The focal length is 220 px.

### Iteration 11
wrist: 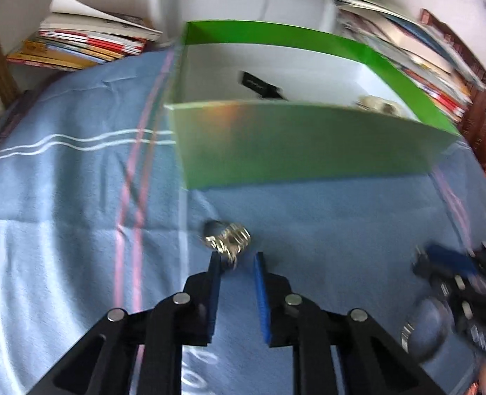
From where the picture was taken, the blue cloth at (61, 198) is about 13.2 cm away.
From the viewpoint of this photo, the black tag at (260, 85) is 19.5 cm away.
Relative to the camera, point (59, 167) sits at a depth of 14.6 cm.

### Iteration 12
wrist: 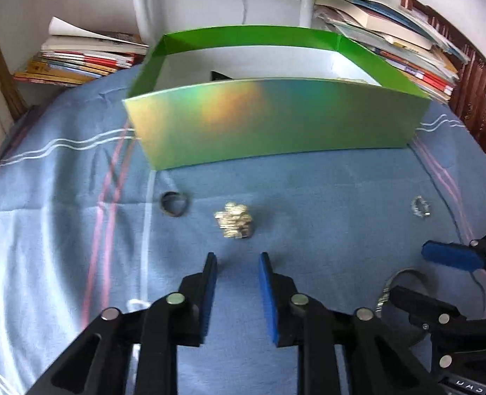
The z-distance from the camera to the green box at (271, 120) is 14.8 cm.
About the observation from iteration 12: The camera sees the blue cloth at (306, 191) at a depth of 16.1 cm.

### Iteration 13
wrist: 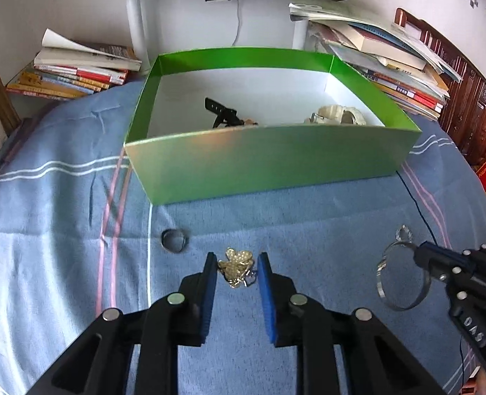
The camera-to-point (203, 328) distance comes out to 6.6 cm.

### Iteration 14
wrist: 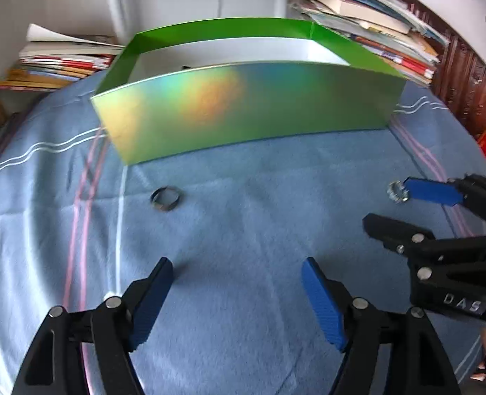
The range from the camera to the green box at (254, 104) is 14.6 cm.
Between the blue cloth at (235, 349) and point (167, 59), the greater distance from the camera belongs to point (167, 59).

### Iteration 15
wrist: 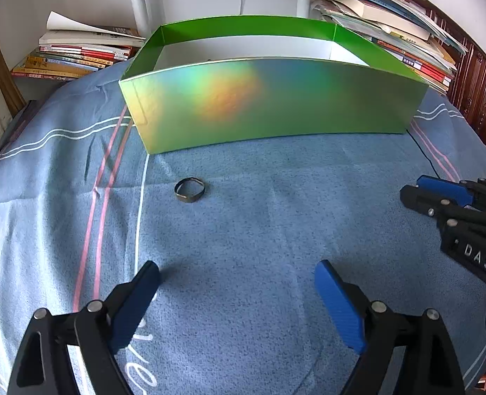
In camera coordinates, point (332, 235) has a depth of 13.0 cm.
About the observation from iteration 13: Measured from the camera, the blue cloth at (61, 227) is 15.3 cm away.
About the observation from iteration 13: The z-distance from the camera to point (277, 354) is 11.7 cm.
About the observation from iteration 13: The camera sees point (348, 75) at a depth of 25.4 cm.
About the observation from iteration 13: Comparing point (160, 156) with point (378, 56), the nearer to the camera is point (160, 156).
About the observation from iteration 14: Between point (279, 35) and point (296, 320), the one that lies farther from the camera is point (279, 35).
